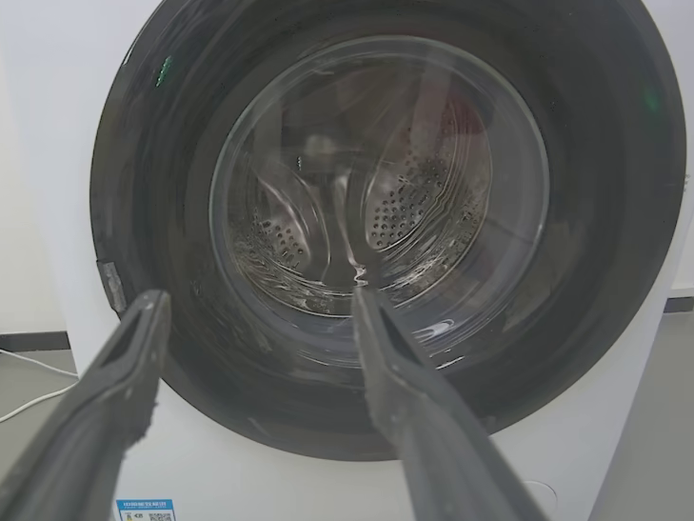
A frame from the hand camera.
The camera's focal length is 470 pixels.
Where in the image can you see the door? (260, 297)
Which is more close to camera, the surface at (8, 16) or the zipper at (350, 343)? zipper not visible
